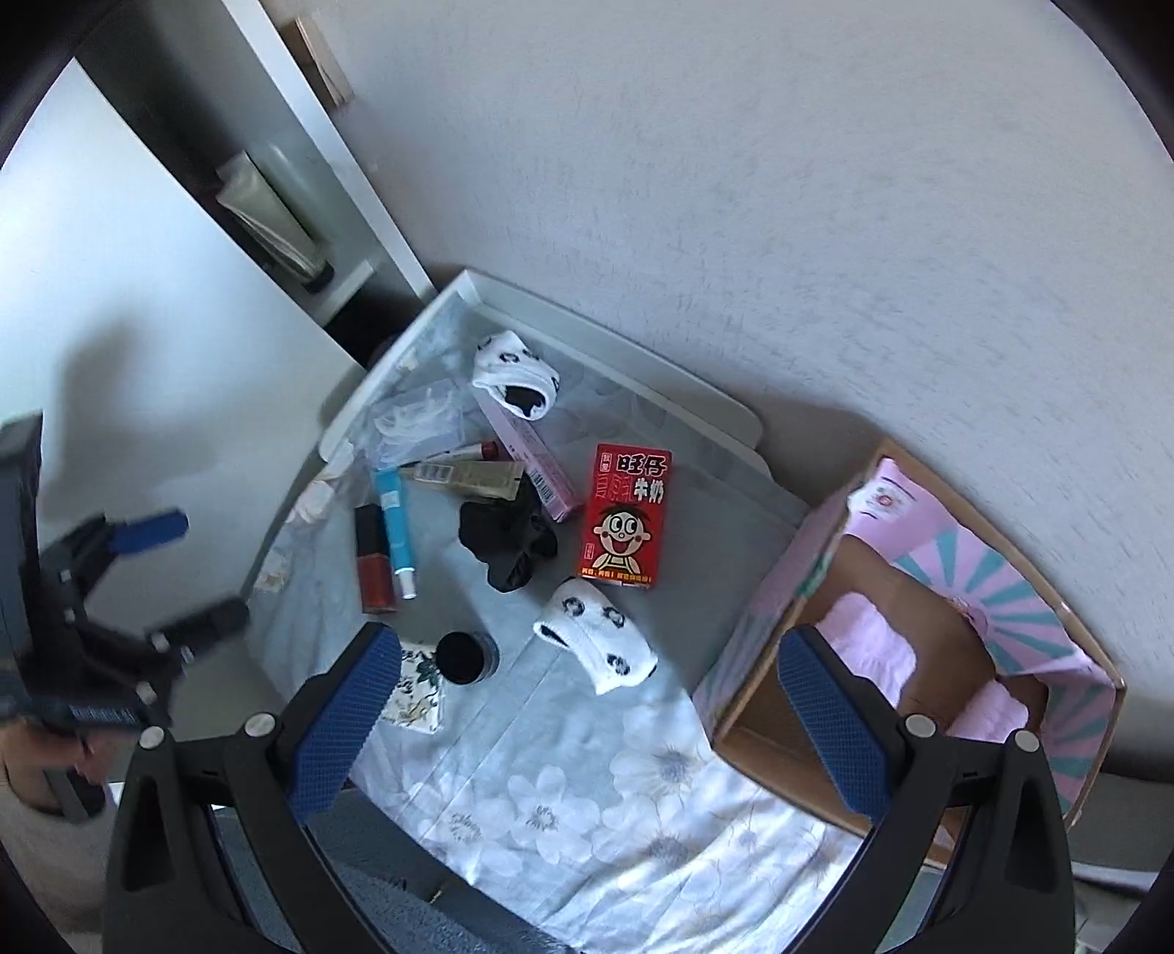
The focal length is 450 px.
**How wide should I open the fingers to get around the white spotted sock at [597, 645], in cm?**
around 3.9 centimetres

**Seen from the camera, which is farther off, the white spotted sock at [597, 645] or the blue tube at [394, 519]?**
the blue tube

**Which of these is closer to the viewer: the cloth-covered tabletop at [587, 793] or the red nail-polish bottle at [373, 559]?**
the cloth-covered tabletop

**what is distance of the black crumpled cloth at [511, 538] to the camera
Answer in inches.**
around 11.1 inches

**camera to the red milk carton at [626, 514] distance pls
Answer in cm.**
around 27.7 centimetres

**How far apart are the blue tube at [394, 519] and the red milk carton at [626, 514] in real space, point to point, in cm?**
around 17.8 centimetres

